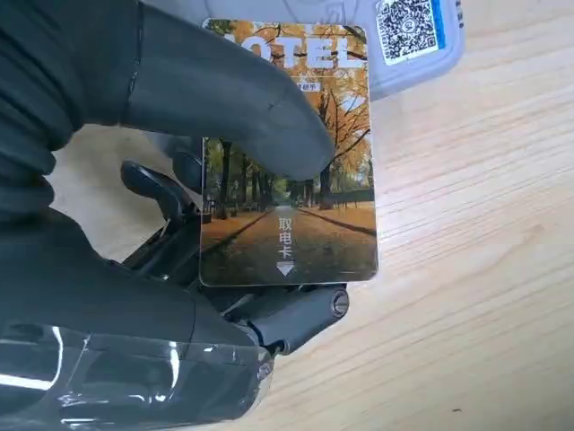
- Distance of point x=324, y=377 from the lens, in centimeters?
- The depth is 23.0 centimeters.
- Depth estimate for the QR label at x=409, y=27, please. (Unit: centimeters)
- The camera is 13.7 centimeters from the QR label at x=409, y=27.
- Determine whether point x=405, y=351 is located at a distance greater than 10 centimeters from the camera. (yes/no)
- Yes.
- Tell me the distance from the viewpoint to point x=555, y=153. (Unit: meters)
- Close to 0.201 meters.
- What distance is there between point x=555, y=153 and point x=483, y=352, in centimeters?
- 13.4 centimeters
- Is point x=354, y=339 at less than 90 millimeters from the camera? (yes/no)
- No.
